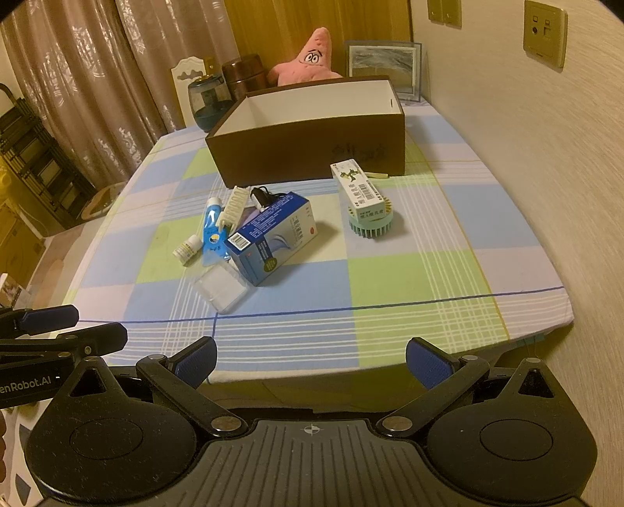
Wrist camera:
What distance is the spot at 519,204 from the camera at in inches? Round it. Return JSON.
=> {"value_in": 15}
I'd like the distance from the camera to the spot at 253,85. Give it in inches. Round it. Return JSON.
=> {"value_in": 26}
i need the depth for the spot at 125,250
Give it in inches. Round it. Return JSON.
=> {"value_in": 20}
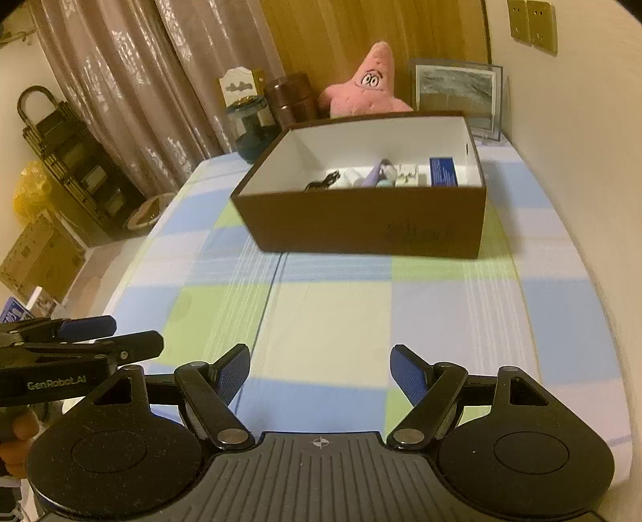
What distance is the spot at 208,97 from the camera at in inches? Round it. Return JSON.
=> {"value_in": 56}
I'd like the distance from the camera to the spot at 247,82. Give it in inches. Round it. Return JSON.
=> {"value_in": 41}
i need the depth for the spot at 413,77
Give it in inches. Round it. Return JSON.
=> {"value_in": 22}
